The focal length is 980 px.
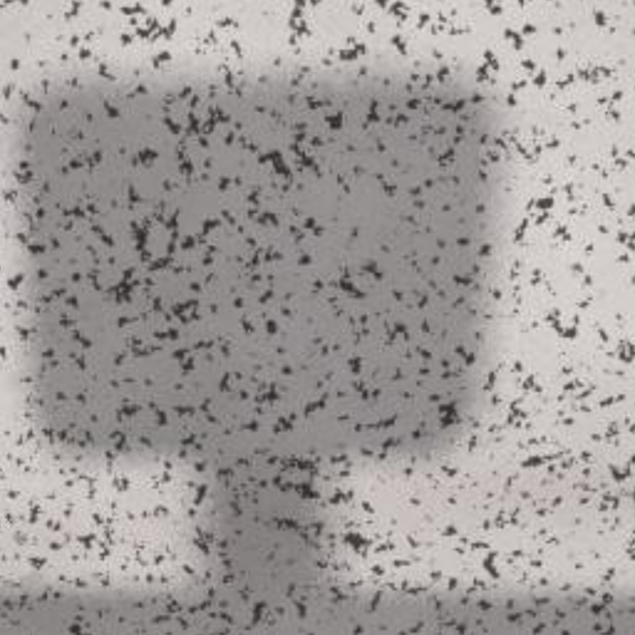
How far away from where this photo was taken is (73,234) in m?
0.111

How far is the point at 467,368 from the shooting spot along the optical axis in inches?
4.59

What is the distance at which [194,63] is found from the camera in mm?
107

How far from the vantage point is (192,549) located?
0.398 feet

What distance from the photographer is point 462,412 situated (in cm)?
11.8

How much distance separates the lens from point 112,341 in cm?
11.4

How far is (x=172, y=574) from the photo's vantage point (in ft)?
0.401

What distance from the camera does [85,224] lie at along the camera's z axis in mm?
110

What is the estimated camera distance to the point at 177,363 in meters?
0.115
